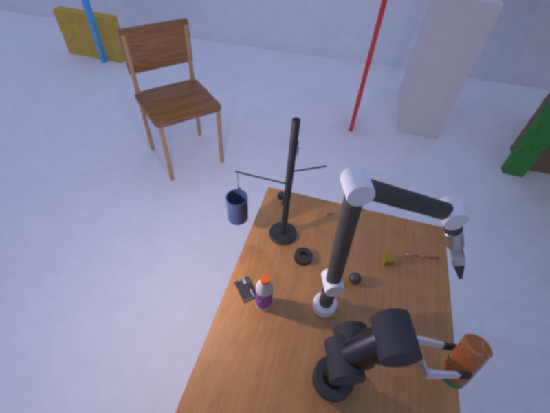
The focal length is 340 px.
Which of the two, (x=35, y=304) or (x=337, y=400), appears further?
(x=35, y=304)

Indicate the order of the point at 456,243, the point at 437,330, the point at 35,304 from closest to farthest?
1. the point at 456,243
2. the point at 437,330
3. the point at 35,304

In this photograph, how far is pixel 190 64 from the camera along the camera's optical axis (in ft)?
7.451

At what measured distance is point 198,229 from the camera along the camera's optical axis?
6.805ft

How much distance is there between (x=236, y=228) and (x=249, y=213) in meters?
0.149

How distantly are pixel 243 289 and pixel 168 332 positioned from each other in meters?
0.739

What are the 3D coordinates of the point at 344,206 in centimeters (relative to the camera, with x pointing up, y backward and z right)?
(-0.1, -72.7, 14.9)

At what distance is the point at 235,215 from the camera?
3.783 feet

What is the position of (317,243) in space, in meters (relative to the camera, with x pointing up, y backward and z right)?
(-0.137, -1.274, 0.161)

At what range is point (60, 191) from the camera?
221.9 centimetres

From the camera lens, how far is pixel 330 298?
101.5 cm

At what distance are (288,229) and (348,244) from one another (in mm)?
494

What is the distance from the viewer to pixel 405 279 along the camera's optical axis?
1.189m

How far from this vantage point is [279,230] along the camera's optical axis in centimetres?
128.8

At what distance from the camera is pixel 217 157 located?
2.528m

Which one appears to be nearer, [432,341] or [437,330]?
[432,341]

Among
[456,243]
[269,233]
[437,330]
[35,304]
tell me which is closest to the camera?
[456,243]

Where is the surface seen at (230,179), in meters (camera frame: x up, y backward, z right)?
(0.185, -2.379, -0.309)

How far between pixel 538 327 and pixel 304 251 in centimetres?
145.1

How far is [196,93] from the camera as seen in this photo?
2.245 metres

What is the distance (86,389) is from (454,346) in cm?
146.5

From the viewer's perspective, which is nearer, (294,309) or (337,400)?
(337,400)

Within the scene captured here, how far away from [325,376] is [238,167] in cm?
177.7
